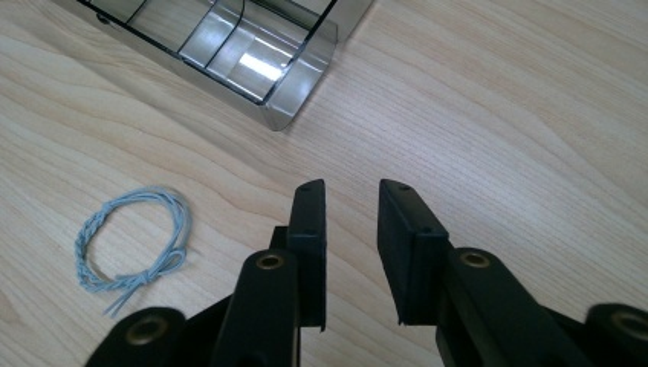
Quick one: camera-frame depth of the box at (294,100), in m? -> 0.167
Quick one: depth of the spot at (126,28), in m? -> 0.149
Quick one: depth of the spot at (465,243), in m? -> 0.167
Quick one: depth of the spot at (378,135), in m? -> 0.180
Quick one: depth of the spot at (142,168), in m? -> 0.180
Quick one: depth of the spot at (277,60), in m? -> 0.190
